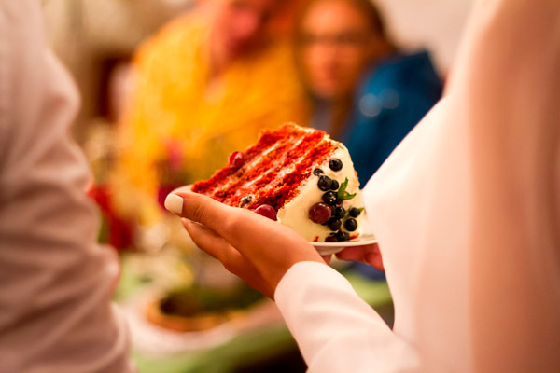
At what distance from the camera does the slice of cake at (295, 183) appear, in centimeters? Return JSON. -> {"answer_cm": 61.3}
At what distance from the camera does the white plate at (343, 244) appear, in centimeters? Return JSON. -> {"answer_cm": 59.6}
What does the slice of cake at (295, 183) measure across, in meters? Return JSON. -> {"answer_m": 0.077}
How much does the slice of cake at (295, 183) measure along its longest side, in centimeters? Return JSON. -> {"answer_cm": 13.1}
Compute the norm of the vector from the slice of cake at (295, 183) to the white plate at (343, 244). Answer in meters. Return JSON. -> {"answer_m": 0.062}
